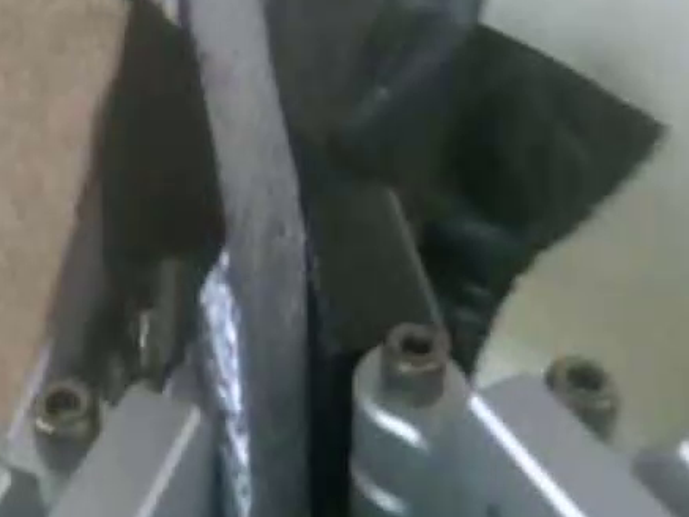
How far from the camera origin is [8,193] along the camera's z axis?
555 millimetres

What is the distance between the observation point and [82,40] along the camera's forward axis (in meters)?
0.586

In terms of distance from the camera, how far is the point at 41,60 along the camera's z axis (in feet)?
1.916

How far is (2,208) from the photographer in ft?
1.813
